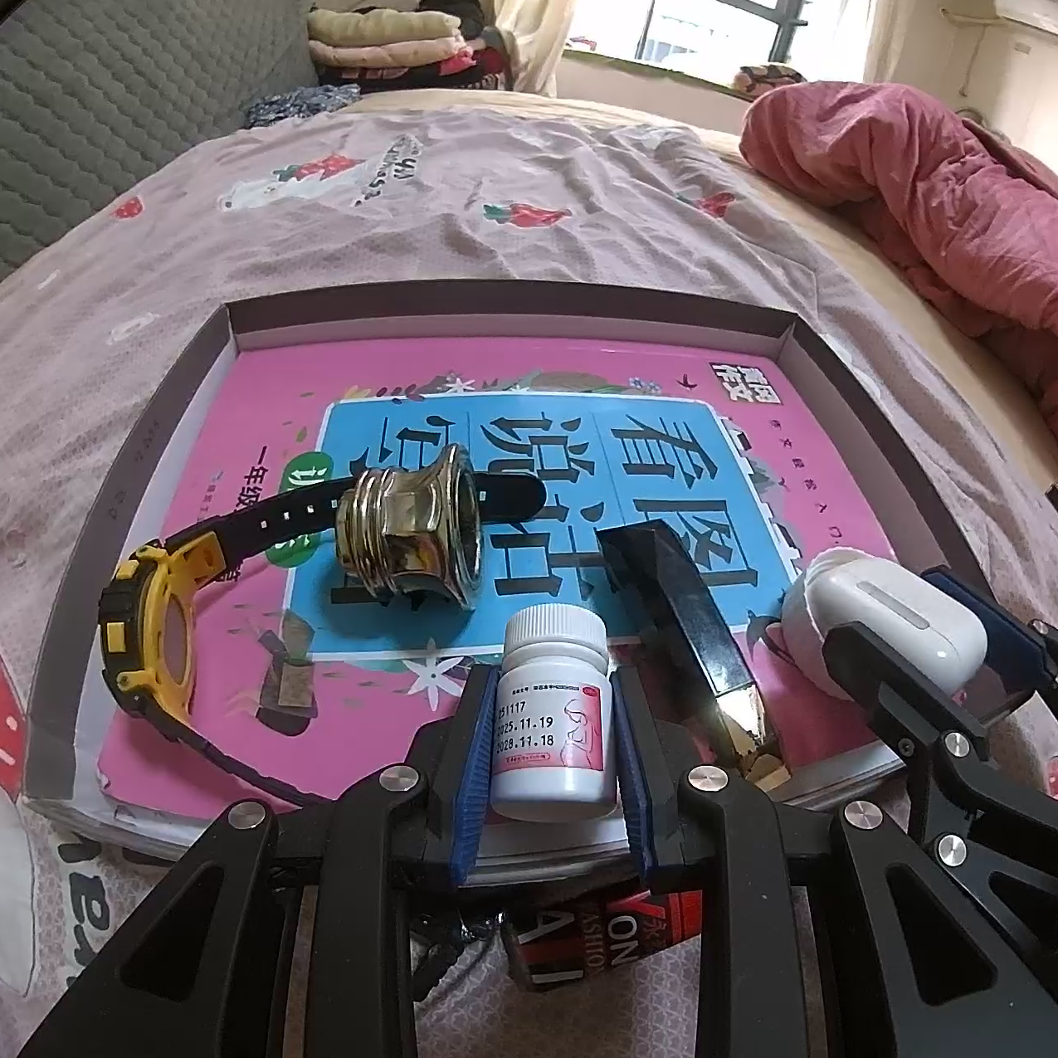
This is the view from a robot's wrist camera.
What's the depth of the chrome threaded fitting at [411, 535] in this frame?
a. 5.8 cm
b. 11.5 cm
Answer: b
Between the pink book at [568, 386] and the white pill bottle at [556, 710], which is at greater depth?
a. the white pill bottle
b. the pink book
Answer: b
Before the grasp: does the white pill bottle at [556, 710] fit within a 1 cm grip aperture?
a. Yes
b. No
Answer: b
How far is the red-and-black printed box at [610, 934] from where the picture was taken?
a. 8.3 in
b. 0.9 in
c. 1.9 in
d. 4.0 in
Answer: d
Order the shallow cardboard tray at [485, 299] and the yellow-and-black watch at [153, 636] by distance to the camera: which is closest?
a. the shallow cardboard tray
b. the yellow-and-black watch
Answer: b
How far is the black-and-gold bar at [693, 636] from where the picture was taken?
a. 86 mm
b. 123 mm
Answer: b
